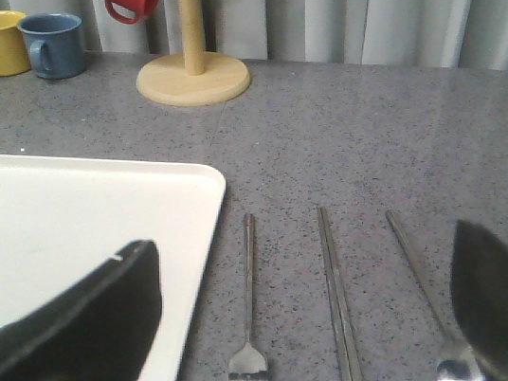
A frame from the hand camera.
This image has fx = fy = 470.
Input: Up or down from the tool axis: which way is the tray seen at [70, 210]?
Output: Move the gripper down.
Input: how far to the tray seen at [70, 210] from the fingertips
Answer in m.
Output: Around 0.364 meters, I'd say.
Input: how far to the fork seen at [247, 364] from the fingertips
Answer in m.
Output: Around 0.216 meters, I'd say.
